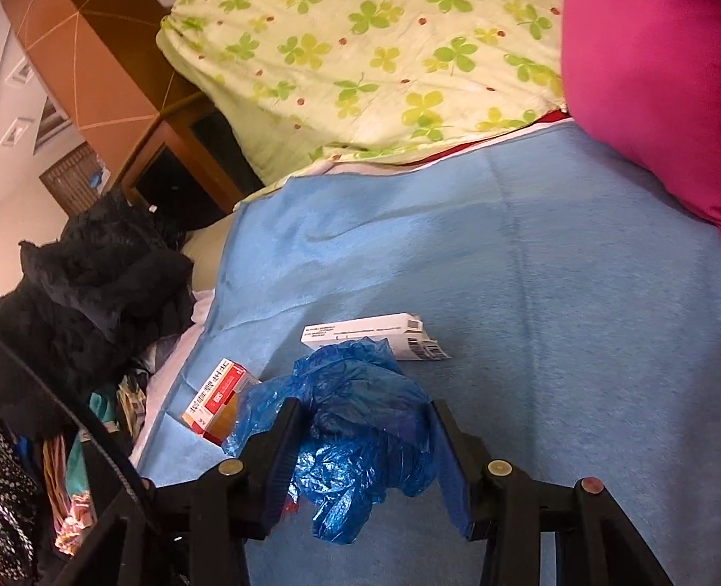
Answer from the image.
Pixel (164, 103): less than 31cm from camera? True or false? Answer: false
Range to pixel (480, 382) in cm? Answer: 20.0
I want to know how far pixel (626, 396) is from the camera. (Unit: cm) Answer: 13.4
